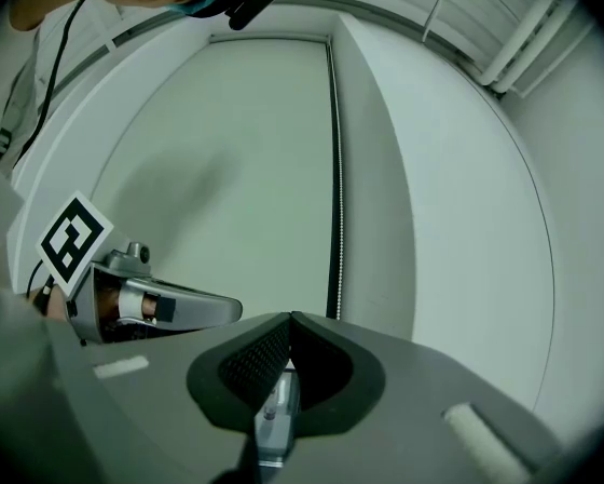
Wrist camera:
Straight-line distance, the blind at <230, 178> to the spot at <243, 247>? Use a full sentence.
Answer:
Measured in 3D, the distance from the blind at <230, 178> to the spot at <243, 247> is 15.9 cm.
How far is the blind at <230, 178> from me, looking through this camera? Use a full sentence.
Answer:
Relative to the camera, the blind at <230, 178> sits at a depth of 32.3 cm.
Please report the distance between the lens and the spot at <372, 265>. Use a full sentence.
Answer:
The spot at <372, 265> is at a depth of 23.4 cm.
Which is nearest the camera out of the spot at <366, 312> and the spot at <209, 182>? Use a full sentence.
Answer:
The spot at <366, 312> and the spot at <209, 182> differ in depth, and the closer of them is the spot at <366, 312>.
does the spot at <243, 247> sit closer to the lens than the spot at <165, 125> does
Answer yes or no.
Answer:
Yes.
